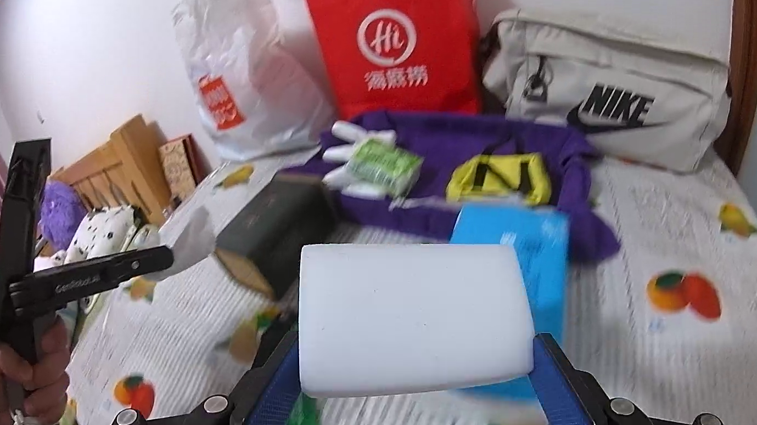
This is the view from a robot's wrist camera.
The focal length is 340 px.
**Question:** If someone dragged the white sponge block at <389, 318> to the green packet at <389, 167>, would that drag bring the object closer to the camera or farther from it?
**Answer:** Farther.

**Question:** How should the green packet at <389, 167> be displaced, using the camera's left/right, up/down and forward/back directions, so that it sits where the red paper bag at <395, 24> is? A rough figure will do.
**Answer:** Right by 0 centimeters, then up by 22 centimeters, then forward by 2 centimeters.

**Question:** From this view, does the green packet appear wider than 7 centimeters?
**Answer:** No.

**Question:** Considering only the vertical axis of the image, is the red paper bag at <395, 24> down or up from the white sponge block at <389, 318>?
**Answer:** Up.

